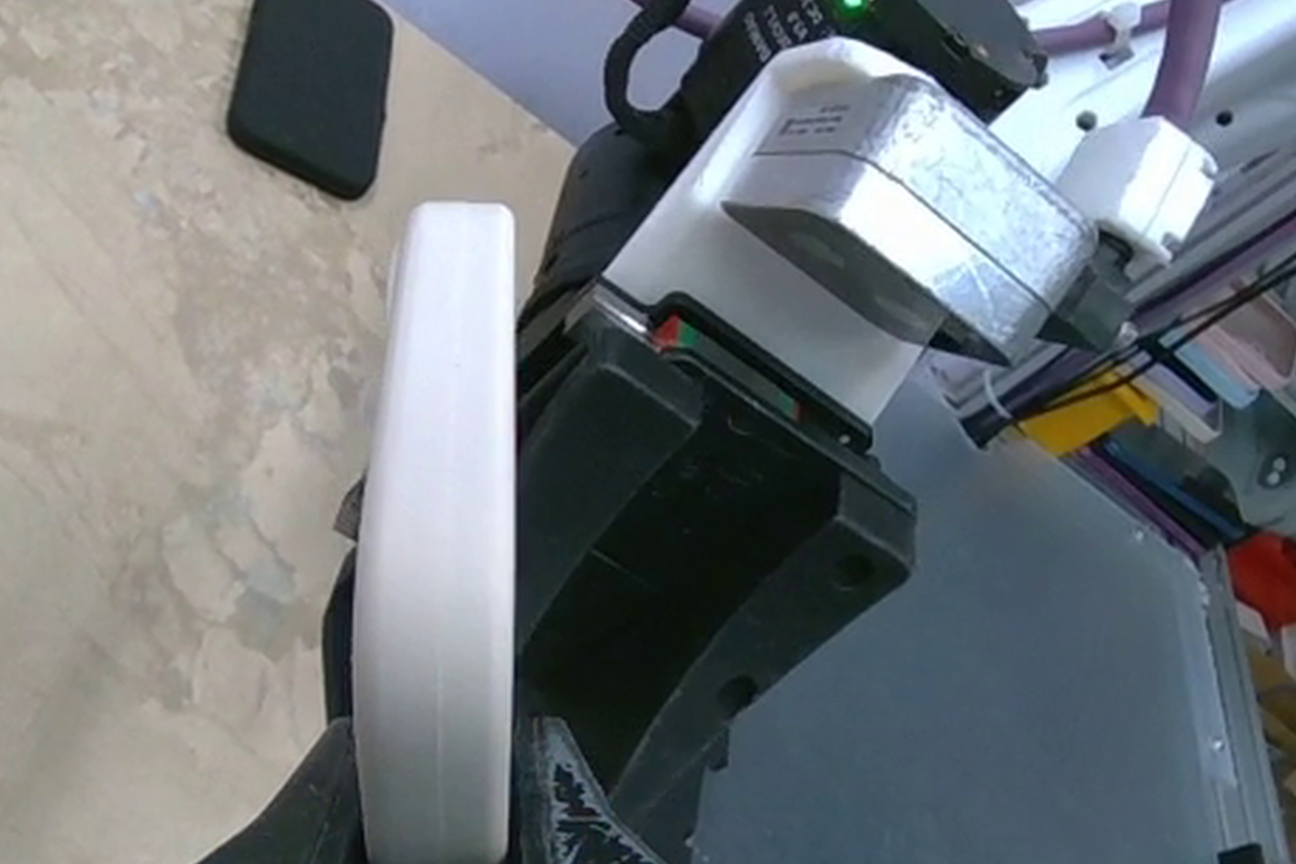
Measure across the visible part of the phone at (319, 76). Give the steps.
Physical span ≈ 7.8 cm
Endpoints: (240, 59), (386, 92)
Span in pixels = √((386 - 240)² + (92 - 59)²) = 150 px
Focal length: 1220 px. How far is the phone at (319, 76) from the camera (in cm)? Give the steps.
Distance from the camera = focal length · physical span / span in pixels = 1220 · 7.8 / 150 = 63.4 cm
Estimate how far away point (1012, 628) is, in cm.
74.5
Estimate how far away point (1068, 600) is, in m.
0.803
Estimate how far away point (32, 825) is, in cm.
37.1
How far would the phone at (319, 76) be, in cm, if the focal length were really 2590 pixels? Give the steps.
Distance from the camera = focal length · physical span / span in pixels = 2590 · 7.8 / 150 = 134.7 cm
